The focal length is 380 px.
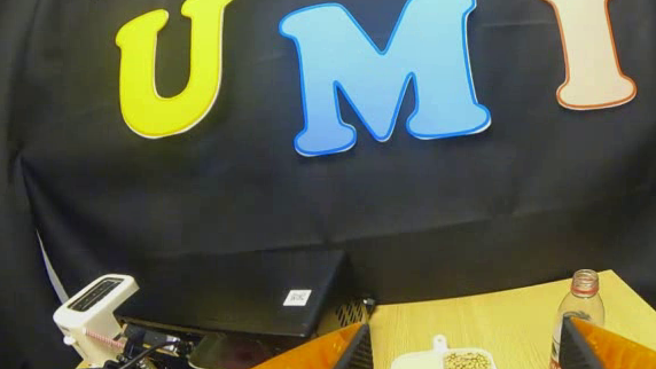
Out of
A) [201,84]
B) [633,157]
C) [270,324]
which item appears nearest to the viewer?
[270,324]

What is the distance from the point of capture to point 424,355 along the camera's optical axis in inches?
20.03

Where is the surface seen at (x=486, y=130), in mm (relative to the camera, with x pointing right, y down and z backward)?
(267, -107, -575)

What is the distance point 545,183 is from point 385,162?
291mm

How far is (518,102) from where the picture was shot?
548mm

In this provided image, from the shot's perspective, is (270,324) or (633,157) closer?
(270,324)

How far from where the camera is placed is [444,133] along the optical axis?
59.4 centimetres

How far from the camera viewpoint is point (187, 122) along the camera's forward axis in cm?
71.7

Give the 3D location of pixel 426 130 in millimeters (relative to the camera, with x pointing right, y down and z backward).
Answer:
(164, -106, -602)

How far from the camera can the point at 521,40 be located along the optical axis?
0.524 metres

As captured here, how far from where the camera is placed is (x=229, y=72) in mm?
687

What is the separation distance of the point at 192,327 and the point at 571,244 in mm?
662

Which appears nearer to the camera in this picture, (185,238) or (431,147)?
(431,147)

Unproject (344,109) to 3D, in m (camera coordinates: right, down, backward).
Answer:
(0.025, -0.149, -0.641)

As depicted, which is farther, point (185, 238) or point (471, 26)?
point (185, 238)

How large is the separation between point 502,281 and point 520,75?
1.460 feet

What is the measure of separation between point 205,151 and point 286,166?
18.4cm

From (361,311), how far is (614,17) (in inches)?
30.70

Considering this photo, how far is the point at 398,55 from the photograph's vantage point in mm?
590

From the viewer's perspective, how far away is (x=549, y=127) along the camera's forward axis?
54.0 centimetres

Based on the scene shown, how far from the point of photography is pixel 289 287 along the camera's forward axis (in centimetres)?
49.5

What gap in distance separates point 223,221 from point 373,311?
36.9cm

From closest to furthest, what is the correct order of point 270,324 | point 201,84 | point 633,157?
point 270,324
point 633,157
point 201,84
